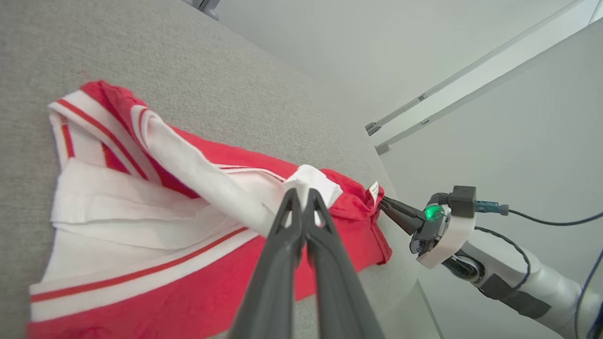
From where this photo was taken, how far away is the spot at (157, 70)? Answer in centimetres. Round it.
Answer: Close to 25 centimetres.
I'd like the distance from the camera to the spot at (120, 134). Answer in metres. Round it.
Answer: Around 0.16 metres.
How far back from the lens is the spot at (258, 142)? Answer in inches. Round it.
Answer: 12 inches or so.
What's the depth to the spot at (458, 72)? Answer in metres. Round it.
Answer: Its depth is about 1.15 metres.
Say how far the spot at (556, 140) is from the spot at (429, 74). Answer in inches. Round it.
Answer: The distance is about 22 inches.
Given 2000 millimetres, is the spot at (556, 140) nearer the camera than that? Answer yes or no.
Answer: yes
